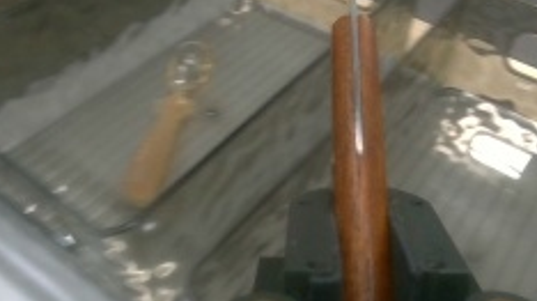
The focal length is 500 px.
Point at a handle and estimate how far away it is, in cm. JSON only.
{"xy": [361, 253], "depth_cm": 9.1}
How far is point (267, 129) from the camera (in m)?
0.231
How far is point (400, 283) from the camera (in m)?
0.084
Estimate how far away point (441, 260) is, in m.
0.078
